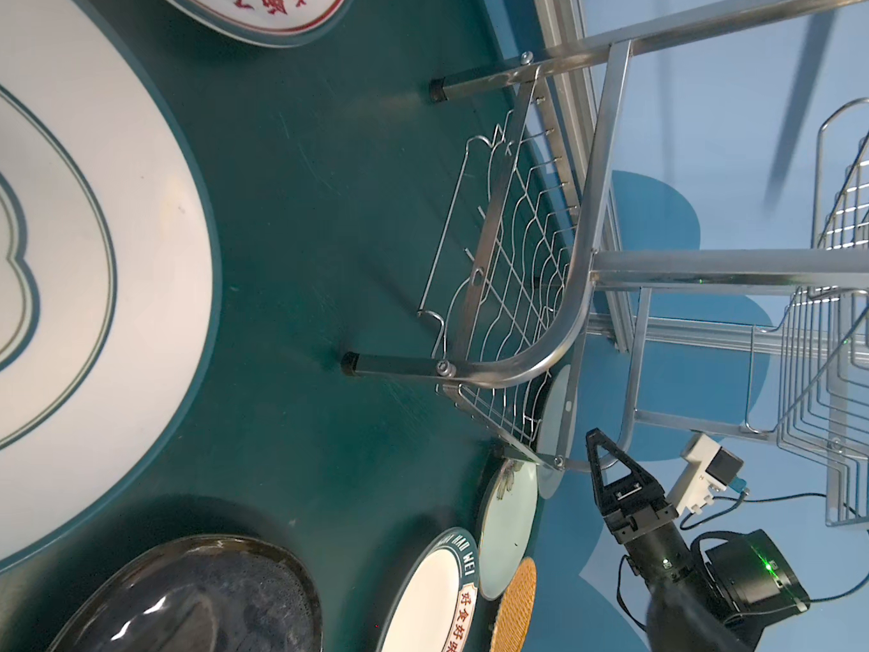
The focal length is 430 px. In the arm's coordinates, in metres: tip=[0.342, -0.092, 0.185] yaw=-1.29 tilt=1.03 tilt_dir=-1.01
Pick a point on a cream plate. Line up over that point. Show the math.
Cream plate: pixel (20, 262)
Spot straight below the gripper: (110, 436)
Offset right in the image: about -0.015 m
Offset up in the image: about 0.067 m
Image right, in the arm's axes = (cos(yaw), sin(yaw)) = (cos(-1.29), sin(-1.29)) = (0.277, -0.961)
Image up, in the arm's axes = (-sin(yaw), cos(yaw)) = (0.961, 0.277)
Move = offset right * image right + offset up * image up = -0.015 * (0.277, -0.961) + 0.067 * (0.961, 0.277) = (0.060, 0.033) m
Goal = tip + move = (0.342, -0.092) + (0.060, 0.033) = (0.402, -0.059) m
Distance to move = sqrt(0.060^2 + 0.033^2) = 0.068 m
Already lined up (within 0.02 m)? 0.068 >= 0.02, so no
